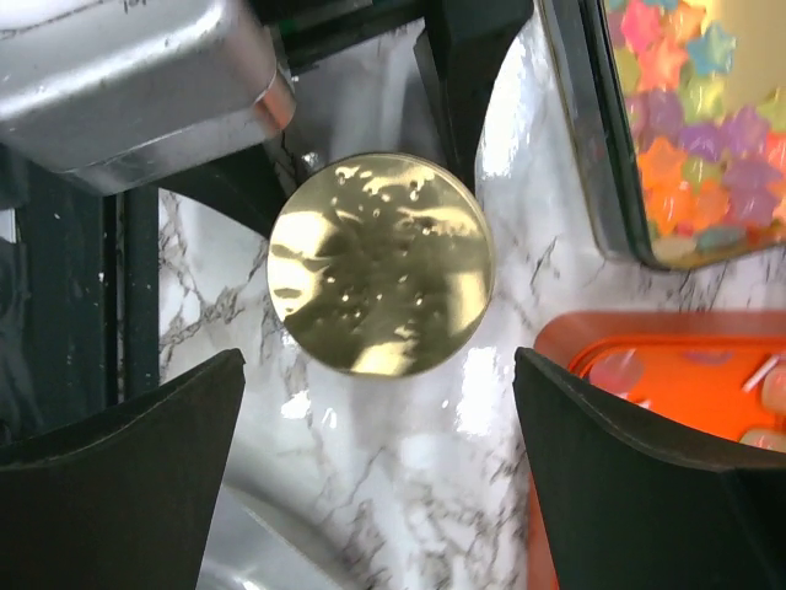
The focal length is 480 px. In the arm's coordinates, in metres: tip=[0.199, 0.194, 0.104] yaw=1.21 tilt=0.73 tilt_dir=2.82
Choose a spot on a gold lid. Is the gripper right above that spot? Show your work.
Gold lid: at (381, 258)
Going straight down, the gripper lands at: (382, 342)
Error right in the picture: about 0.000 m
Error up in the picture: about 0.030 m
Picture right, in the arm's axes = (cos(yaw), sin(yaw)) = (cos(1.21), sin(1.21)) = (0.353, 0.936)
Picture up, in the arm's axes = (-sin(yaw), cos(yaw)) = (-0.936, 0.353)
Move = error right * picture right + error up * picture up = 0.000 * (0.353, 0.936) + 0.030 * (-0.936, 0.353) = (-0.028, 0.011) m
Goal = tip + move = (0.199, 0.194) + (-0.028, 0.011) = (0.171, 0.205) m
Distance to move = sqrt((-0.028)^2 + 0.011^2) = 0.030 m
Lined up (within 0.02 m)? 0.030 >= 0.02, so no
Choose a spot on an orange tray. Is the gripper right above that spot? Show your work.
Orange tray: at (678, 349)
Going straight down, the gripper lands at: (382, 342)
Error right in the picture: about 0.111 m
Error up in the picture: about -0.005 m
Picture right, in the arm's axes = (cos(yaw), sin(yaw)) = (cos(1.21), sin(1.21)) = (0.353, 0.936)
Picture up, in the arm's axes = (-sin(yaw), cos(yaw)) = (-0.936, 0.353)
Move = error right * picture right + error up * picture up = 0.111 * (0.353, 0.936) + (-0.005) * (-0.936, 0.353) = (0.044, 0.102) m
Goal = tip + move = (0.199, 0.194) + (0.044, 0.102) = (0.243, 0.296) m
Distance to move = sqrt(0.044^2 + 0.102^2) = 0.111 m
Lined up (within 0.02 m)? 0.111 >= 0.02, so no
